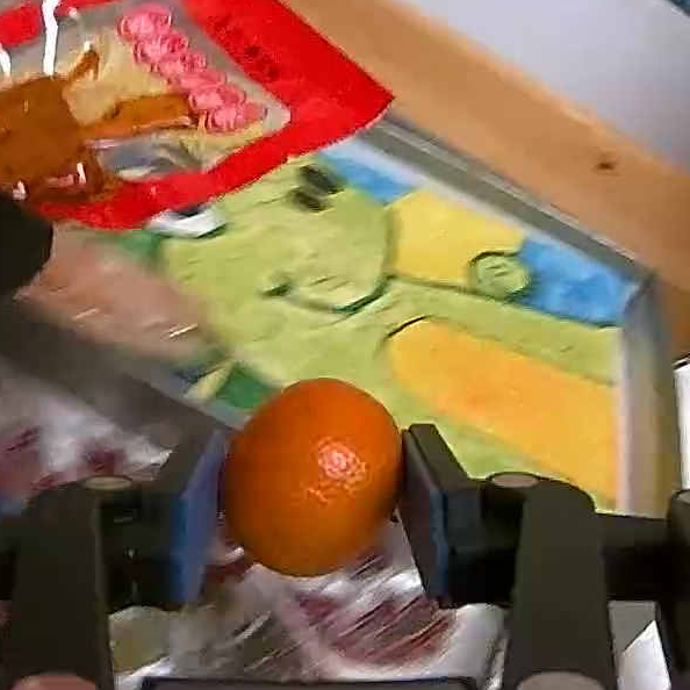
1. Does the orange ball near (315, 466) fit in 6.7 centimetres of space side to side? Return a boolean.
True
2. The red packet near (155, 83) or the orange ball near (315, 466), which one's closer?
The orange ball.
